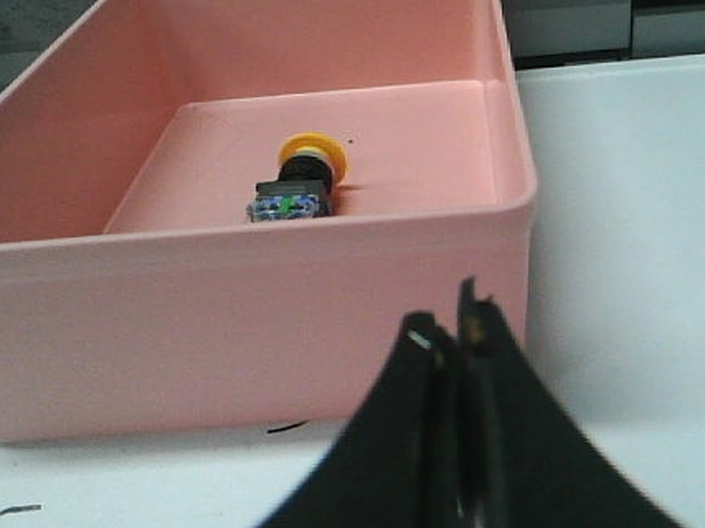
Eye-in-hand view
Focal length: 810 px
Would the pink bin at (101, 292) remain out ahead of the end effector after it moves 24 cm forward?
no
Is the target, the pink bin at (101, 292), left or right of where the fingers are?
left
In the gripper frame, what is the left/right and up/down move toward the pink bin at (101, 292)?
12.0 cm to the left, 7.4 cm down
